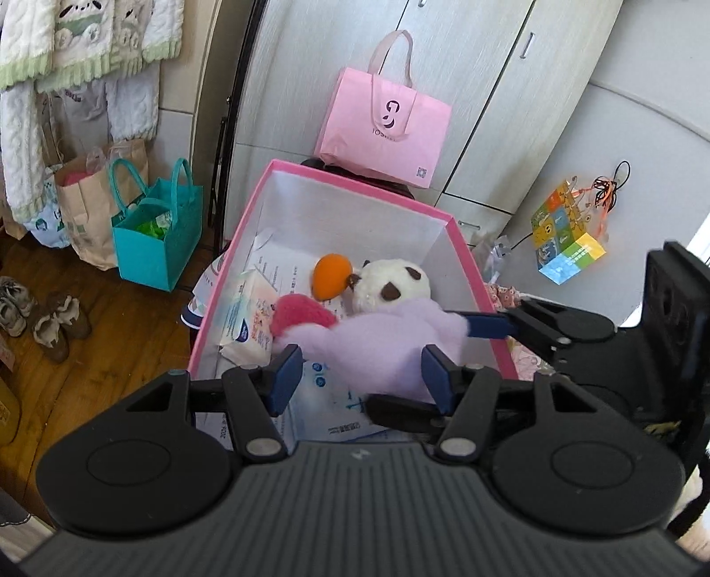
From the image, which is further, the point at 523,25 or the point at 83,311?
the point at 83,311

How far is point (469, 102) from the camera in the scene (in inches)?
34.60

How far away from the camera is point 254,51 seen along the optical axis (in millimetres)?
716

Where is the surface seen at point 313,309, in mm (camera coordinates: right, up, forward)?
(-37, -29, 275)

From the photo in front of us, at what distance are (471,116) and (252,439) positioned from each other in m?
1.071

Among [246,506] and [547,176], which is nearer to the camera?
[246,506]

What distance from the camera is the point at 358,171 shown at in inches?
33.59

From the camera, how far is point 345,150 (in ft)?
2.640

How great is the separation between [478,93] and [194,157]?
962mm

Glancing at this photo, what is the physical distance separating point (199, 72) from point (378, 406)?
1074 mm

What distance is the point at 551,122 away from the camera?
0.929 m

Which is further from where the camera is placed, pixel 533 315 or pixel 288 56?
pixel 288 56

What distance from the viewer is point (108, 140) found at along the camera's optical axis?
801mm

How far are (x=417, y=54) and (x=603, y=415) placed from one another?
37.92 inches

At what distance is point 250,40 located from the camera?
26.04 inches

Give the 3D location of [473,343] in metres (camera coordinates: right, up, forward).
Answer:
(0.096, -0.058, 0.261)

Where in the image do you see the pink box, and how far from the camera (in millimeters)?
(355,187), 327 millimeters

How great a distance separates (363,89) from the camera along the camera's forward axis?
76.5 cm
